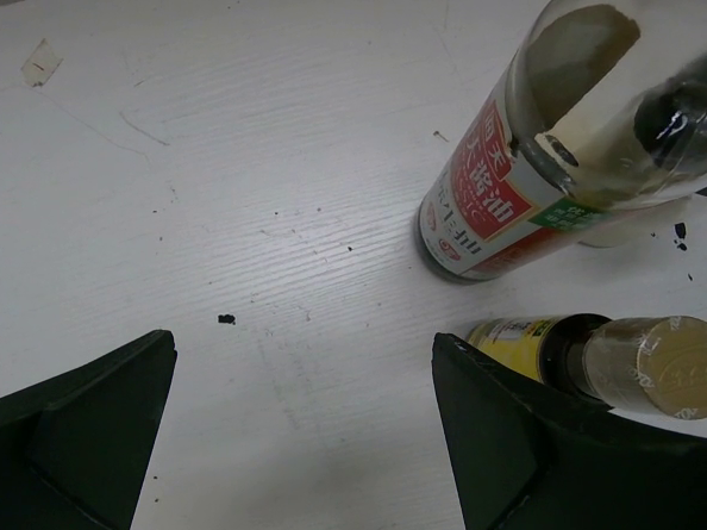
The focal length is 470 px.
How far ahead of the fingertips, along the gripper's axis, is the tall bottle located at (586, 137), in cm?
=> The tall bottle located at (586, 137) is 2.6 cm ahead.
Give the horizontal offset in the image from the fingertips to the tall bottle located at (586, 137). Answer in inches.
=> 3.0 in to the right to line up with the tall bottle located at (586, 137).
